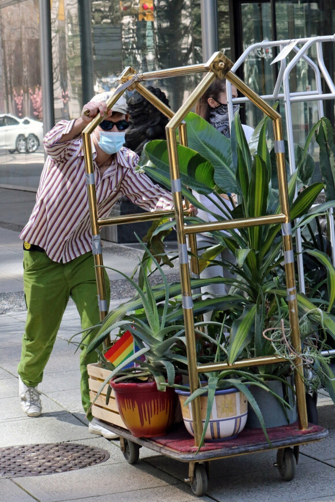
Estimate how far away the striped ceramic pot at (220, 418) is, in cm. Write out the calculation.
Endpoints: (181, 414), (247, 414)
Real size ≈ 26.0 cm
Apparent size = 247 - 181 = 66 px
Focal length ≈ 1580 px
Distance from the camera = focal length · real size / apparent size = 1580 · 26.0 / 66 = 622.4 cm
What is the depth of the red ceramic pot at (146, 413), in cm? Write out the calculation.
Endpoints: (115, 399), (175, 399)
Real size ≈ 24.8 cm
Apparent size = 175 - 115 = 60 px
Distance from the camera = focal length · real size / apparent size = 1580 · 24.8 / 60 = 653.1 cm
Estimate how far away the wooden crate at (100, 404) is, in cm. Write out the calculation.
Endpoints: (95, 363), (112, 424)
Real size ≈ 29.1 cm
Apparent size = √((112 - 95)² + (424 - 363)²) = 63 px
Distance from the camera = focal length · real size / apparent size = 1580 · 29.1 / 63 = 729.8 cm
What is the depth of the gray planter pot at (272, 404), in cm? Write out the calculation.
Endpoints: (248, 409), (296, 409)
Real size ≈ 20.0 cm
Apparent size = 296 - 248 = 48 px
Distance from the camera = focal length · real size / apparent size = 1580 · 20.0 / 48 = 658.3 cm
